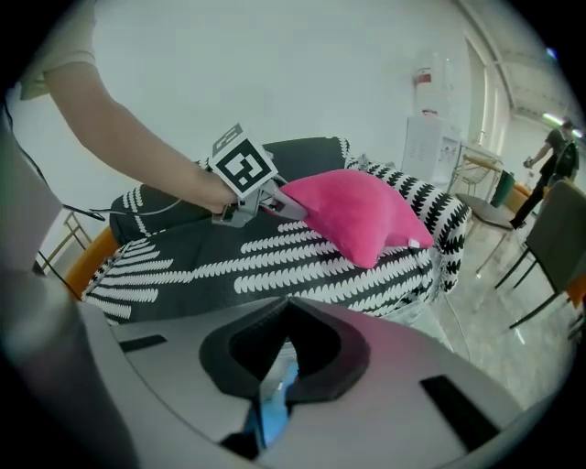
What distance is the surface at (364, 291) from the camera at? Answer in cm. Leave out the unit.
30.2

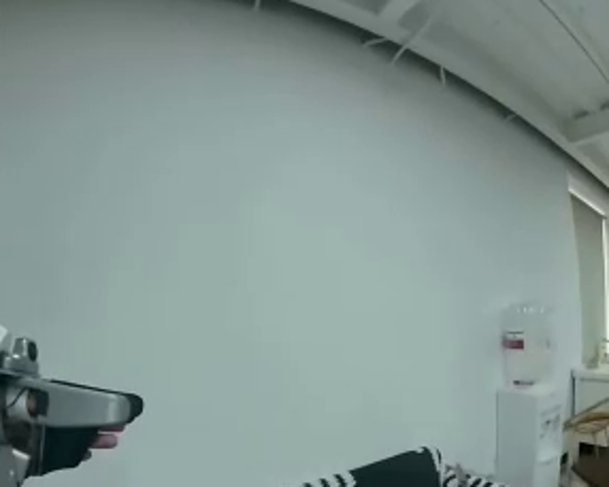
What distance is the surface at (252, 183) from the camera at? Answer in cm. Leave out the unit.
129.4

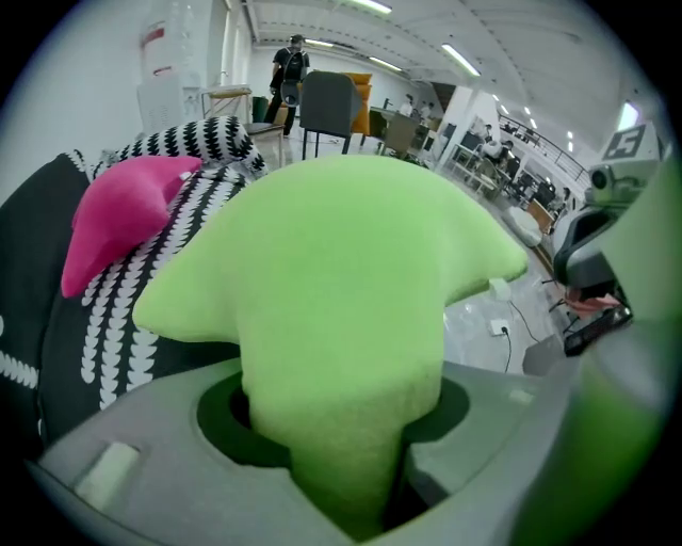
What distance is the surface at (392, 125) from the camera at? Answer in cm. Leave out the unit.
209.5

